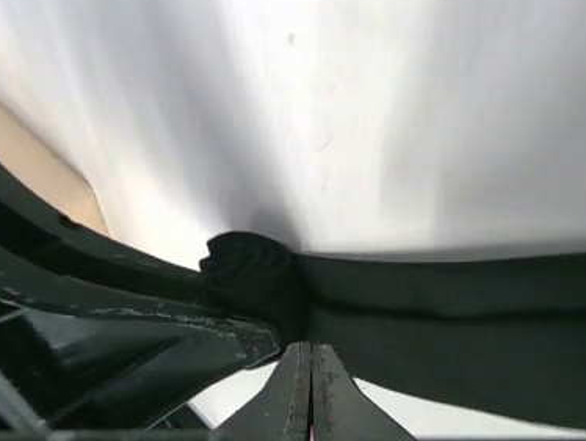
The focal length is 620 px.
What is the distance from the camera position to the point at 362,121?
172 millimetres

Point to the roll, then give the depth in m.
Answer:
(254,276), 0.222 m

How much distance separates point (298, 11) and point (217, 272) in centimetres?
9.9

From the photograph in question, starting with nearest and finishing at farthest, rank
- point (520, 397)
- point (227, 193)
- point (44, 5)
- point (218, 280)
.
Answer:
1. point (520, 397)
2. point (218, 280)
3. point (227, 193)
4. point (44, 5)

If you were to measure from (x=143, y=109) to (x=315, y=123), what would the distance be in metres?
0.124

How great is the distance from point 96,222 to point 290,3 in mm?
296

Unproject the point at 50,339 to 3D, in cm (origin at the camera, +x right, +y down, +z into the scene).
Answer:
(-7.9, 3.9, 19.4)

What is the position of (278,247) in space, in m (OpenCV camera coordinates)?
(-0.007, 0.011, 0.236)

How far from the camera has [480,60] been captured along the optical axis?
0.133m

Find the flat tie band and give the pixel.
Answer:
[560,331]

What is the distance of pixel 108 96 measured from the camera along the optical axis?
30.9cm

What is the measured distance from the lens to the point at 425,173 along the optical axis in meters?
0.164

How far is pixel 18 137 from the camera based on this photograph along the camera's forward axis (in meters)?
0.462

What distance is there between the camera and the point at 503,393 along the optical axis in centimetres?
17.9

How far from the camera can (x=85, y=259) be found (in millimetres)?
199

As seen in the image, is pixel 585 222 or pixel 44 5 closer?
pixel 585 222

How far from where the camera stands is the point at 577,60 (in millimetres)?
116

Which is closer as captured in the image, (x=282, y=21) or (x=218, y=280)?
(x=282, y=21)

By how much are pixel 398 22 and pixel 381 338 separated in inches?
4.21
